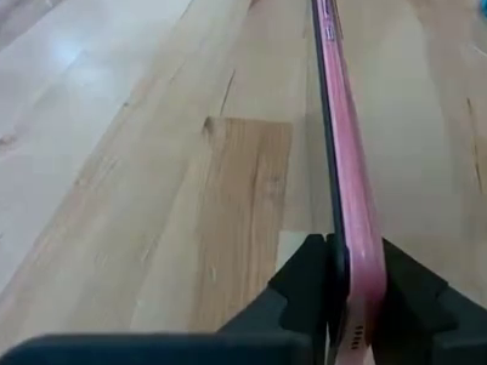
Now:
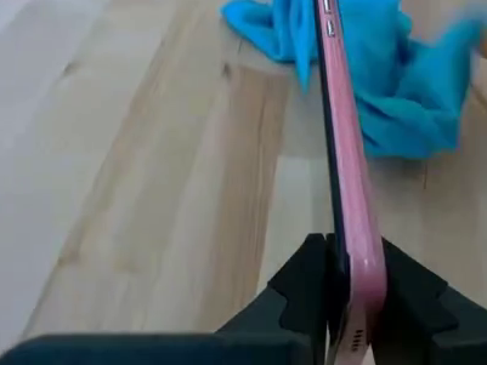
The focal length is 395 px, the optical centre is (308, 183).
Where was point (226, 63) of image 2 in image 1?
[208, 117]
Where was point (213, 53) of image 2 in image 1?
[191, 108]
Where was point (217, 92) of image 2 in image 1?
[195, 154]
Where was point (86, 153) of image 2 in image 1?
out of view
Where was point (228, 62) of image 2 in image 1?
[211, 115]
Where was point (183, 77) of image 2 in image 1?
[150, 139]
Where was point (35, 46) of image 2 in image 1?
out of view
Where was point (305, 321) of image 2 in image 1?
on the gripper
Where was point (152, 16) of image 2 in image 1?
[117, 76]
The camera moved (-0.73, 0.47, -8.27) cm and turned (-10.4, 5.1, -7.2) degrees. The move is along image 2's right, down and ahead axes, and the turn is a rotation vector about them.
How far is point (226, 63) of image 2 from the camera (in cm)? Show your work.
Same point in image 1: (208, 117)
Lens distortion: small
With the camera's turn undone = (208, 117) rotated by (10.4, -5.1, 7.2) degrees = (178, 22)
Shift in x = 178 - 226 = -48 px
Pixels from centre = 178 - 308 = -130 px
Depth = (focal length · move right - pixels from centre · move ahead) / shift = (395 · (-0.73) - (-130) · (-8.27)) / (-48) = (-288.35 - 1075.1) / (-48) = -1363.45 / (-48) = 28.4 cm
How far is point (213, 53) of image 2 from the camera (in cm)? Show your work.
Same point in image 1: (191, 108)
Lens distortion: small
With the camera's turn undone = (191, 108) rotated by (10.4, -5.1, 7.2) degrees = (160, 9)
Shift in x = 160 - 213 = -53 px
Pixels from centre = 160 - 308 = -148 px
Depth = (focal length · move right - pixels from centre · move ahead) / shift = (395 · (-0.73) - (-148) · (-8.27)) / (-53) = (-288.35 - 1223.96) / (-53) = -1512.31 / (-53) = 28.5 cm
